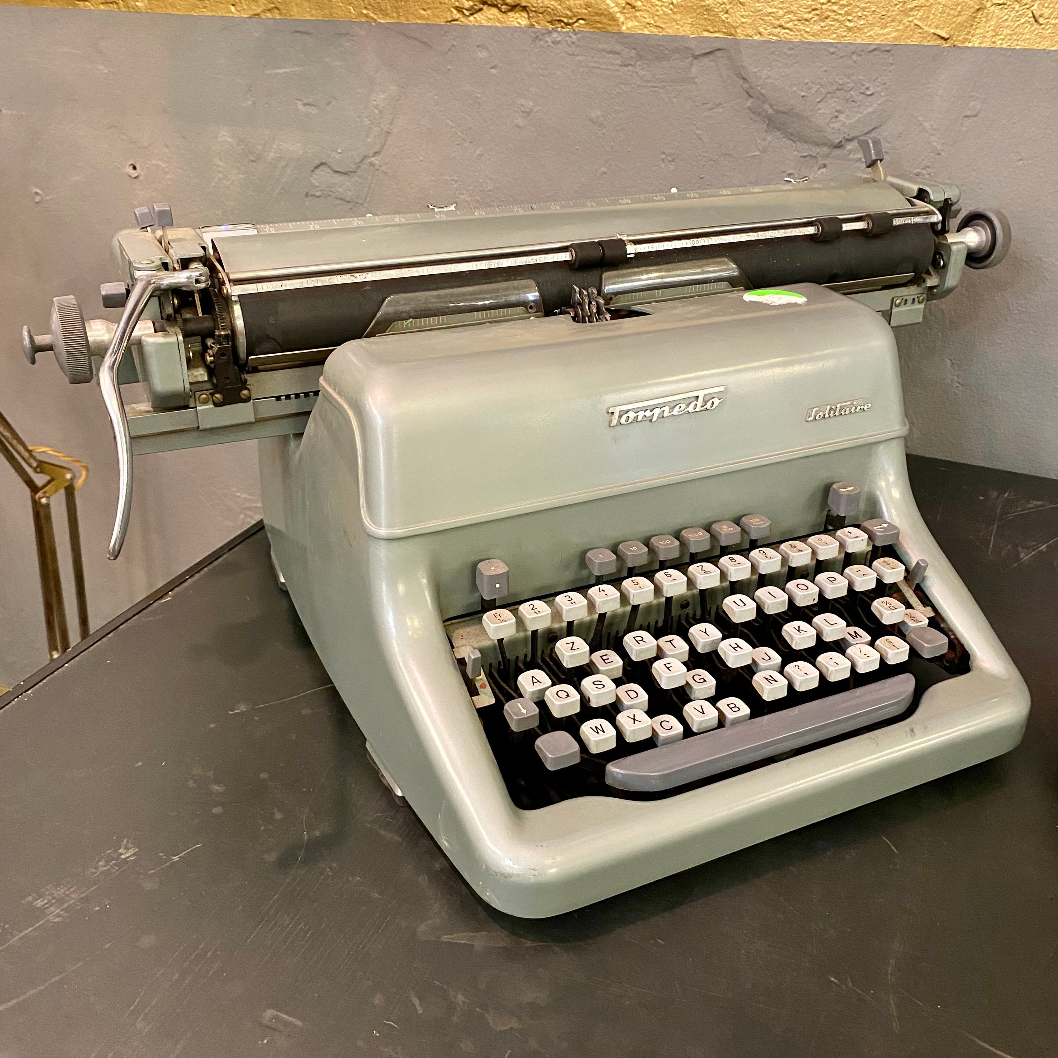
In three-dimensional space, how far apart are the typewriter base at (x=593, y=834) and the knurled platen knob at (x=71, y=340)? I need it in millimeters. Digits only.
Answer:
382
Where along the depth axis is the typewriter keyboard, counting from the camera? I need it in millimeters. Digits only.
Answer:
825
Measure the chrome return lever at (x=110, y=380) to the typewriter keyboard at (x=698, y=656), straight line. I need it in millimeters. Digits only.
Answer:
351
